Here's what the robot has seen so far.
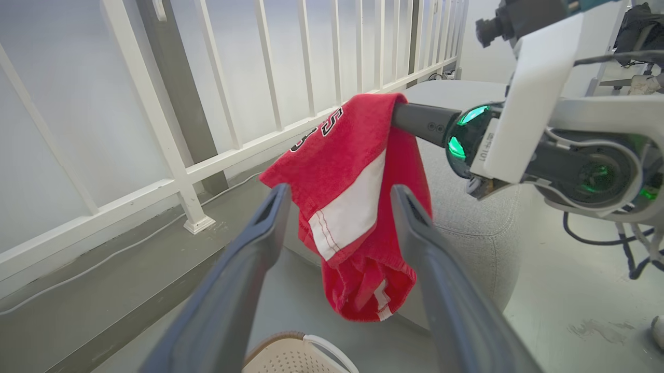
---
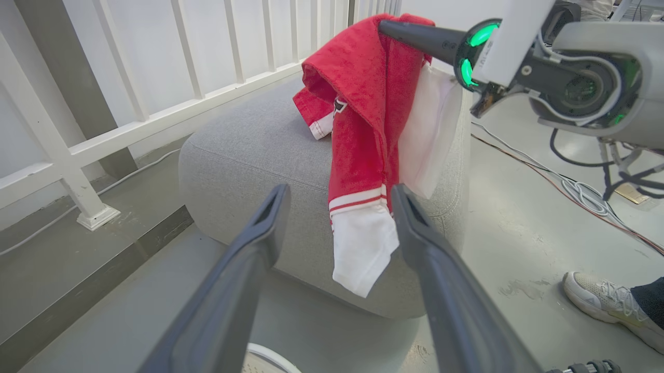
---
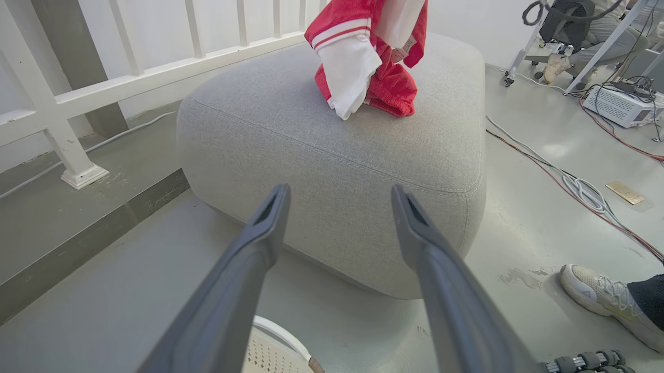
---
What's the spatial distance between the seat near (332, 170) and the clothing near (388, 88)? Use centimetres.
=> 15.0 cm
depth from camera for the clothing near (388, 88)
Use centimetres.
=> 37.3 cm
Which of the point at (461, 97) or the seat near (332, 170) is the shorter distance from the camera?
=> the seat near (332, 170)
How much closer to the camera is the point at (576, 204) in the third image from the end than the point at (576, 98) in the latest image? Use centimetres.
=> 181.8 cm
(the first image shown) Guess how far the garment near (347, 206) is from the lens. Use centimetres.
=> 20.1 cm
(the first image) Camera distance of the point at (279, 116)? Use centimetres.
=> 91.2 cm
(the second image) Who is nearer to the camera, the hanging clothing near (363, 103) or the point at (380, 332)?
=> the hanging clothing near (363, 103)
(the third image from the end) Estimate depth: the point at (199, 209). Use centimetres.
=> 76.2 cm
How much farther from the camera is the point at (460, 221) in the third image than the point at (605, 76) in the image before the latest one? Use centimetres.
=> 18.6 cm
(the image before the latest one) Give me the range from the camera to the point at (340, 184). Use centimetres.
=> 27.4 cm
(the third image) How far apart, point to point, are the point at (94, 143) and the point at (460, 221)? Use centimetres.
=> 90.4 cm
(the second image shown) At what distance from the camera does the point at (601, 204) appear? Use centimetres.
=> 89.6 cm
